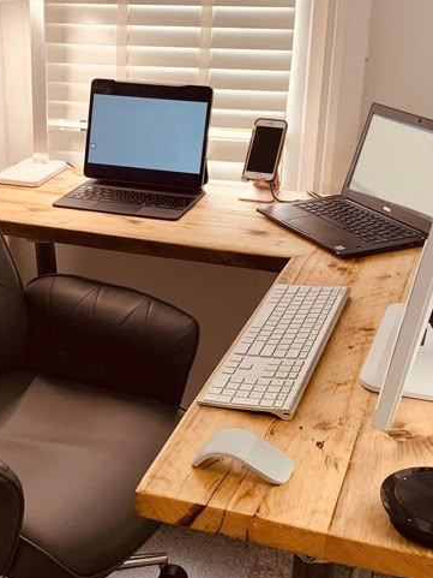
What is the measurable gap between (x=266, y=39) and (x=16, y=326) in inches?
37.9

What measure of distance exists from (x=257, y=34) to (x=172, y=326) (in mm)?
889

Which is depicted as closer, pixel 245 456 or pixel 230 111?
pixel 245 456

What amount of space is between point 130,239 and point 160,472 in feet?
2.99

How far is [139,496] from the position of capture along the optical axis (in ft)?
3.53

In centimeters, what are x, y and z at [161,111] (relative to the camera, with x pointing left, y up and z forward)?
(14, 43, 224)

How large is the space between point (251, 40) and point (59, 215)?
0.67m

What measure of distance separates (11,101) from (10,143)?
120mm

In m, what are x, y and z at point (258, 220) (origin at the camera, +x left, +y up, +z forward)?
(-0.09, 0.15, 2.08)

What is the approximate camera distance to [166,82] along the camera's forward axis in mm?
2398

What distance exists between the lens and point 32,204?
7.06 feet

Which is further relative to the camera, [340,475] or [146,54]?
[146,54]

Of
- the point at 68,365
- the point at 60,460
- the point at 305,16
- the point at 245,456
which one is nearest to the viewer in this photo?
the point at 245,456

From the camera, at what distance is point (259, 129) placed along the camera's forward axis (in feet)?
7.31

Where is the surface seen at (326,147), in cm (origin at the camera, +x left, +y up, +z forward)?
(-27, 35, 228)

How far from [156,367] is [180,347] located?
0.22 ft

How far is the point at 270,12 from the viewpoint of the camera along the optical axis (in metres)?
2.27

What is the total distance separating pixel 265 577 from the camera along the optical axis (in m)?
2.09

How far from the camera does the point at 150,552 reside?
2.16 m

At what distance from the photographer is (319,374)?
54.0 inches

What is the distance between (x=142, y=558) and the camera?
78.5 inches

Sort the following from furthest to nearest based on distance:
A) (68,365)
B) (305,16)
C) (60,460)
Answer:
(305,16)
(68,365)
(60,460)

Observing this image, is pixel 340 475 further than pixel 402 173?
No
